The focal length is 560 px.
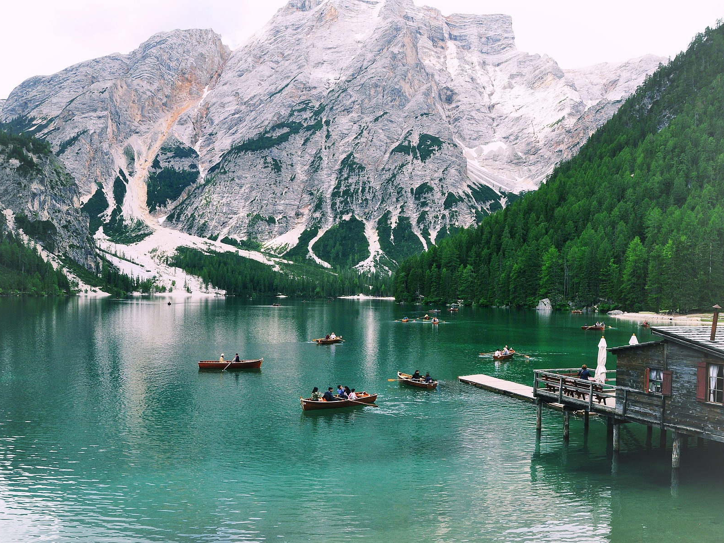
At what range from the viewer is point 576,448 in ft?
145

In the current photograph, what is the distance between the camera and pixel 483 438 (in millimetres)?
46313

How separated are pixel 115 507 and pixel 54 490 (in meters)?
5.43

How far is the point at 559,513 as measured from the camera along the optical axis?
3171cm

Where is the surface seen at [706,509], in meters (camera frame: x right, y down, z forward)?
(20.20, 13.94, 31.71)

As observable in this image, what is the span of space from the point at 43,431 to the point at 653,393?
4908cm

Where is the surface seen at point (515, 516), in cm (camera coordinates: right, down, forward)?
(875, 1393, 3120)

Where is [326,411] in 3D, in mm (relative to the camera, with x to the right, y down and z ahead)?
(-3543, 14351, 57286)

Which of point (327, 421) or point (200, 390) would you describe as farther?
point (200, 390)

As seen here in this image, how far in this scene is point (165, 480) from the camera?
37.2 m

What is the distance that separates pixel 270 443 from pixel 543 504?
74.2ft

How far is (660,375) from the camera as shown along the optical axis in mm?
37292

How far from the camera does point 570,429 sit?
49690mm

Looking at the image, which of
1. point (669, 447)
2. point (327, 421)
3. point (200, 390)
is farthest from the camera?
point (200, 390)

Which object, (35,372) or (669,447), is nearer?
(669,447)

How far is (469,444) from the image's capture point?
147 ft

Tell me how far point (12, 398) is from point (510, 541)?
56046 millimetres

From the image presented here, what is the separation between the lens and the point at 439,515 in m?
31.4

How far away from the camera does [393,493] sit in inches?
1374

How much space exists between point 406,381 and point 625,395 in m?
33.7

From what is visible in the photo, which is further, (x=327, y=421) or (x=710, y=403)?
(x=327, y=421)

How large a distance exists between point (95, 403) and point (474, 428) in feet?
130

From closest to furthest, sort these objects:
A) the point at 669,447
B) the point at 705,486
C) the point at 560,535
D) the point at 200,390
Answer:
the point at 560,535 → the point at 705,486 → the point at 669,447 → the point at 200,390
